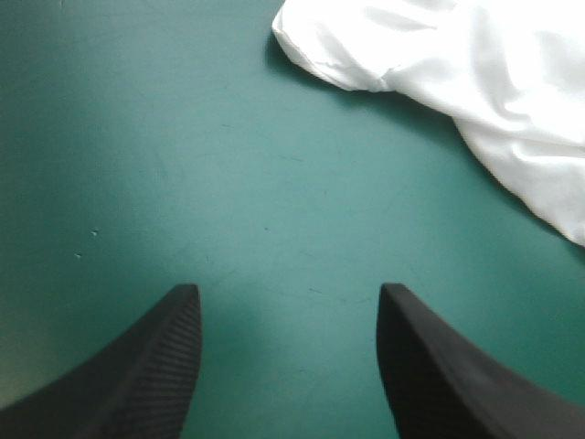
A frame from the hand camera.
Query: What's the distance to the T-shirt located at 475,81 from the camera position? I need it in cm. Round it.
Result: Around 27 cm.
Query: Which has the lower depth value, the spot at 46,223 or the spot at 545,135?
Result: It looks like the spot at 46,223 is nearer.
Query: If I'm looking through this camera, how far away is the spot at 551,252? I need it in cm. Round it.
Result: It's roughly 28 cm from the lens.
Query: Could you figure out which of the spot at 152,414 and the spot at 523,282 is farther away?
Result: Looks like the spot at 523,282.
